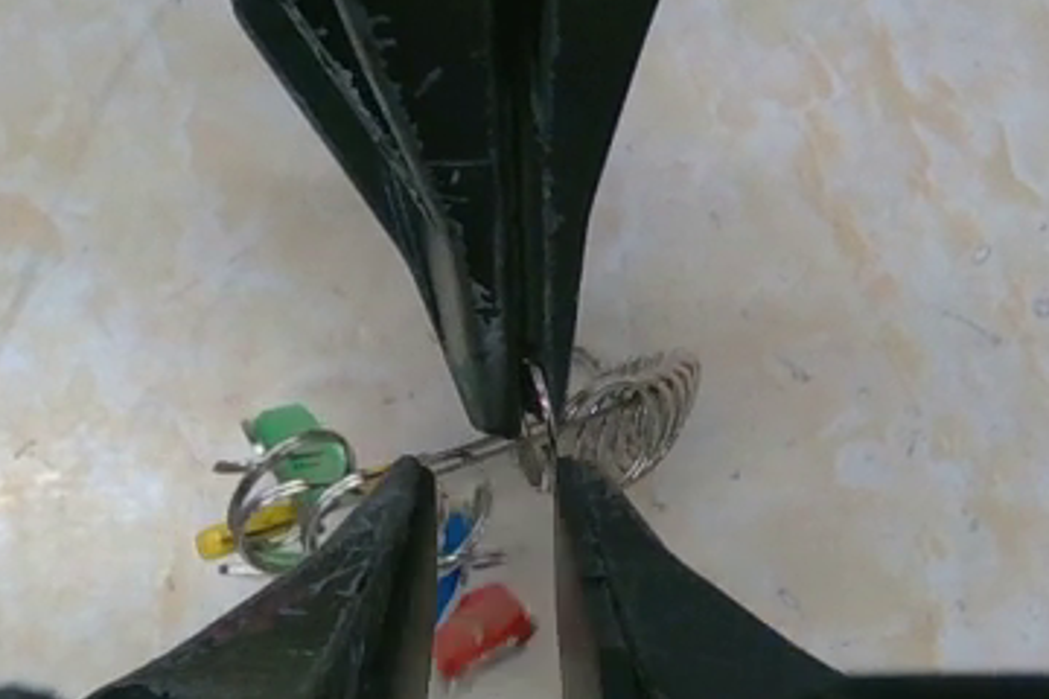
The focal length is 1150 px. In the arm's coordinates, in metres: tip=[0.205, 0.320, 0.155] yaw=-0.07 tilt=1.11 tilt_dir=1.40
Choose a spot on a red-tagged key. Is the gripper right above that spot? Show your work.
Red-tagged key: pixel (488, 618)
Going straight down, the gripper lands at: (396, 537)
Gap right in the image ≈ 0.023 m
Gap up in the image ≈ -0.019 m
Image right, in the arm's axes = (cos(yaw), sin(yaw)) = (cos(-0.07), sin(-0.07)) = (0.998, -0.070)
Image up, in the arm's axes = (-sin(yaw), cos(yaw)) = (0.070, 0.998)
Move = gap right · image right + gap up · image up = 0.023 · (0.998, -0.070) + (-0.019) · (0.070, 0.998) = (0.022, -0.021) m
Goal = tip + move = (0.205, 0.320) + (0.022, -0.021) = (0.227, 0.299) m
Length of the move = √(0.022² + (-0.021)²) = 0.030 m
Lined up (within 0.02 m)? 0.030 ≥ 0.02, so no
